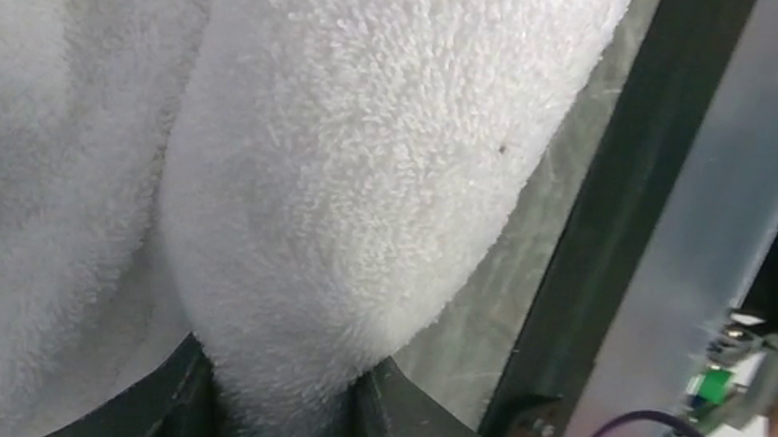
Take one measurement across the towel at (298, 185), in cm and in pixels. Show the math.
True size ≈ 6.5 cm
Endpoints: (174, 130), (474, 265)
Size in pixels = √((474 − 174)² + (265 − 130)²) = 329 px
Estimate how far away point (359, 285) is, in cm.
11.1
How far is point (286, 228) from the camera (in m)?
0.109
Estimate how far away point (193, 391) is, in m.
0.099
